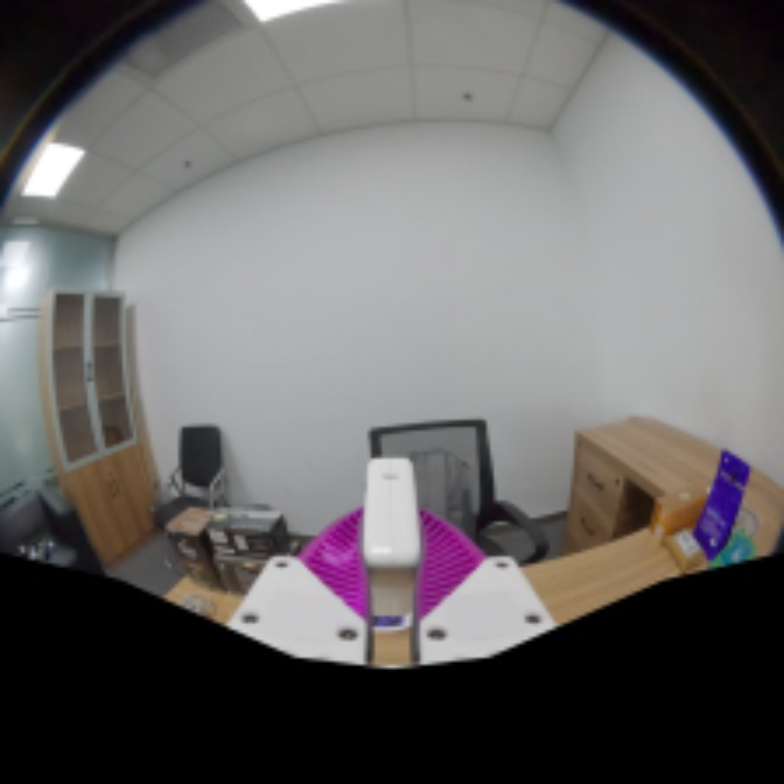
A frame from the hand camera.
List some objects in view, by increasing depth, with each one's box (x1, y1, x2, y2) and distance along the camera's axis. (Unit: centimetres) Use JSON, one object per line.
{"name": "black cardboard box", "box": [206, 508, 290, 560], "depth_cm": 39.0}
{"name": "wooden drawer cabinet", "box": [564, 434, 654, 553], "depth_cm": 86.1}
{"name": "black chair", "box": [371, 420, 550, 564], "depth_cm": 101.9}
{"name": "black chair", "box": [154, 427, 228, 528], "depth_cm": 159.0}

